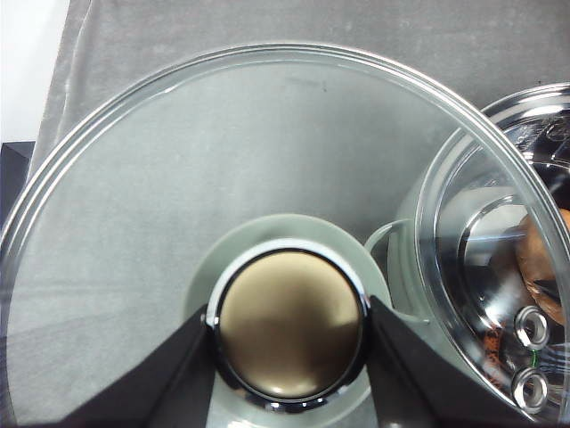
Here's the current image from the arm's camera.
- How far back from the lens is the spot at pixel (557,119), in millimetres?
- 307 millimetres, roughly.
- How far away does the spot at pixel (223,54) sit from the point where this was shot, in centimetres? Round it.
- It's about 18 centimetres away.
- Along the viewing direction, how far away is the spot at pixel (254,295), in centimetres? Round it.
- That's 11 centimetres.
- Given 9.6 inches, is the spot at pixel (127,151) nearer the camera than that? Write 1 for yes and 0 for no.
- 0
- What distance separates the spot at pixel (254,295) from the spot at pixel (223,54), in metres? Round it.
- About 0.11 metres, straight-line.
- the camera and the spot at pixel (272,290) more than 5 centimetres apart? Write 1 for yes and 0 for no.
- 1
